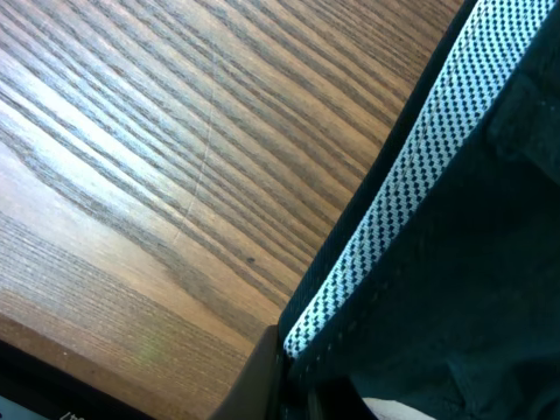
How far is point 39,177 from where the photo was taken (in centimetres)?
17.3

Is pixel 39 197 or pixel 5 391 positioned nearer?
pixel 39 197

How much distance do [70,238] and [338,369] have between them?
0.16m

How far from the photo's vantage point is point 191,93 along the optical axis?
0.15 m

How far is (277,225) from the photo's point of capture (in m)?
0.17

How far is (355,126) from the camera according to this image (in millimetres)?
146

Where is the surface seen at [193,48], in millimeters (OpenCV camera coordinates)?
(-32, -60, 142)

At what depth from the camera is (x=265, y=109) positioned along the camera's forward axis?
14.8 cm

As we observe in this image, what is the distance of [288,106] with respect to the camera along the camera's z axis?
146 mm

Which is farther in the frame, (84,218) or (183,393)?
(183,393)

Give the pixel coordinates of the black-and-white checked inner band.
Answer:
(414, 187)

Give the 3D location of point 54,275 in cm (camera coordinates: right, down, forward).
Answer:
(-11.4, 3.3, 19.5)

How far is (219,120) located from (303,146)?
35 mm

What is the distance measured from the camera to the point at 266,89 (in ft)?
0.47

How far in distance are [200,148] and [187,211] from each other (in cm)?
3.0

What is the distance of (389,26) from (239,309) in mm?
141

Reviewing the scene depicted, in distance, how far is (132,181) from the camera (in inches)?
6.61

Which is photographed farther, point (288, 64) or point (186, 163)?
point (186, 163)
